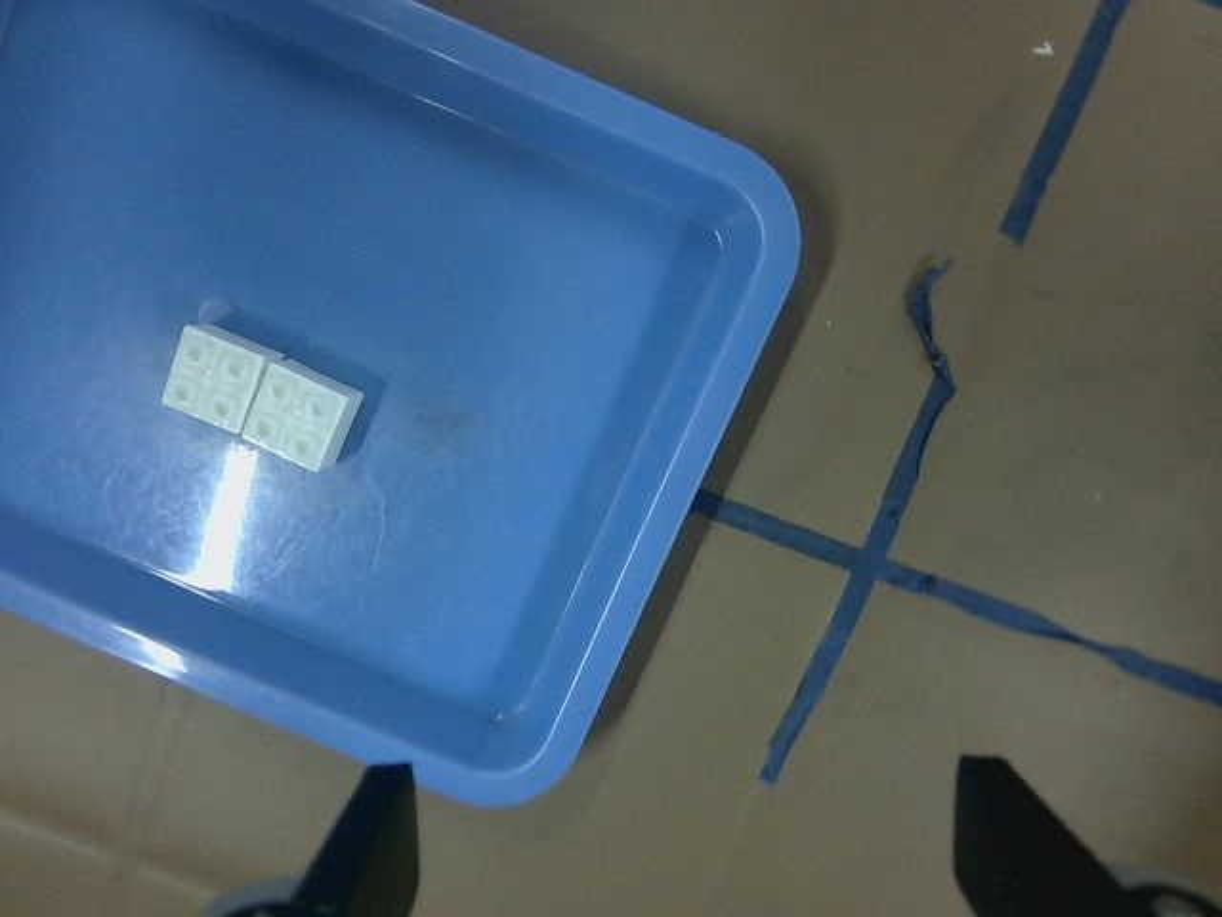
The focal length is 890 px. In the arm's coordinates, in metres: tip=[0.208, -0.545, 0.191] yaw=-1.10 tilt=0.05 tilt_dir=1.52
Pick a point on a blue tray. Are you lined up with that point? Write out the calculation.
Blue tray: at (545, 268)
Where the gripper would land: (667, 559)
Offset right in the picture ≈ -0.046 m
Offset up in the picture ≈ 0.115 m
Picture right, in the arm's axes = (cos(yaw), sin(yaw)) = (cos(-1.10), sin(-1.10)) = (0.454, -0.891)
Picture up, in the arm's axes = (-sin(yaw), cos(yaw)) = (0.891, 0.454)
Move = offset right × picture right + offset up × picture up = -0.046 × (0.454, -0.891) + 0.115 × (0.891, 0.454) = (0.082, 0.093) m
New position = tip + move = (0.208, -0.545) + (0.082, 0.093) = (0.290, -0.452) m
Distance to move = √(0.082² + 0.093²) = 0.124 m
Lined up (within 0.02 m)? 0.124 ≥ 0.02, so no
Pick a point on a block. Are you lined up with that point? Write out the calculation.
Block: at (302, 411)
Where the gripper would land: (667, 559)
Offset right in the picture ≈ -0.136 m
Offset up in the picture ≈ 0.063 m
Picture right, in the arm's axes = (cos(yaw), sin(yaw)) = (cos(-1.10), sin(-1.10)) = (0.454, -0.891)
Picture up, in the arm's axes = (-sin(yaw), cos(yaw)) = (0.891, 0.454)
Move = offset right × picture right + offset up × picture up = -0.136 × (0.454, -0.891) + 0.063 × (0.891, 0.454) = (-0.006, 0.150) m
New position = tip + move = (0.208, -0.545) + (-0.006, 0.150) = (0.202, -0.395) m
Distance to move = √((-0.006)² + 0.150²) = 0.150 m
Lined up (within 0.02 m)? 0.150 ≥ 0.02, so no
